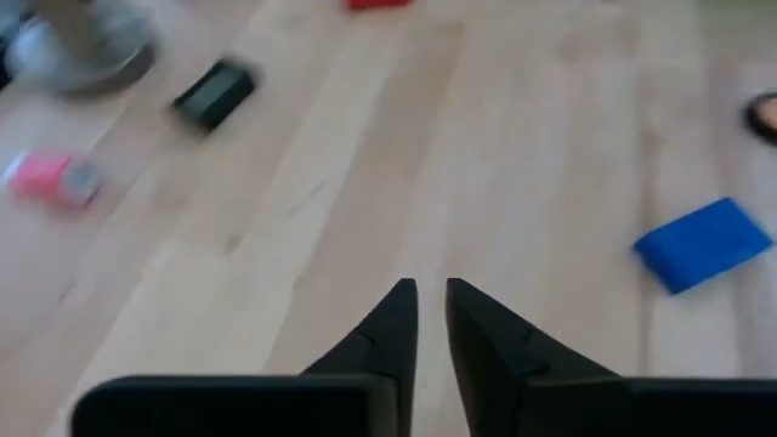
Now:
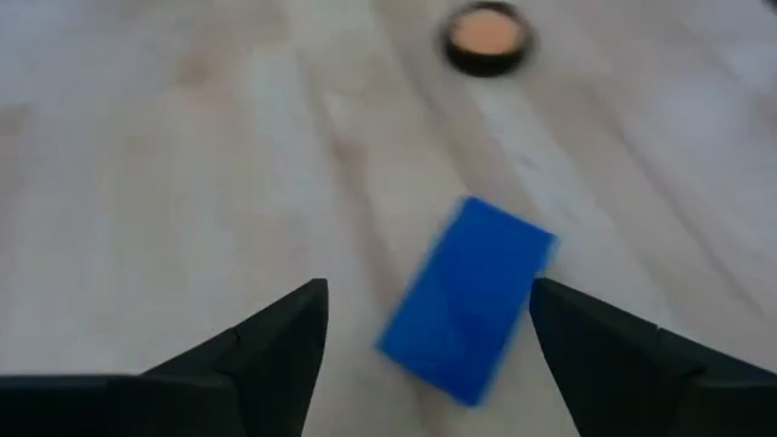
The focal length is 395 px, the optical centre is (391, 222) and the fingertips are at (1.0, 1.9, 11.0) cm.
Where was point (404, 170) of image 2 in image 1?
[685, 170]
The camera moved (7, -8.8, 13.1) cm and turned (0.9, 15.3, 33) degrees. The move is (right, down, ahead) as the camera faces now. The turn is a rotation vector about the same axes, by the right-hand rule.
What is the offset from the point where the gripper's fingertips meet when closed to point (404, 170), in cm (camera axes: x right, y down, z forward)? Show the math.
In image 1: (685, 170)
Lens distortion: small
Without the rotation = (685, 170) rotated by (-0.9, -15.3, -33) degrees = (489, 77)
Shift in y = 77 - 170 = -93 px
Pixels from centre = 77 - 222 = -145 px
Depth = (focal length * move down - pixels from centre * move ahead) / shift = (395 * (-8.8) - (-145) * 13.1) / (-93) = (-3476 - (-1899.5)) / (-93) = -1576.5 / (-93) = 17.0 cm
Right of the camera = (x - centre x) * depth / focal length = (404 - 391) * 17.0 / 395 = 0.6 cm
Down from the camera = (y - centre y) * depth / focal length = (170 - 222) * 17.0 / 395 = -2.2 cm
Offset = (right, down, depth) - fingertips = (0.6, -2.2, 17.0) - (1.0, 1.9, 11.0) = (-0.4, -4.1, 6.0) cm
Between the fingers? no
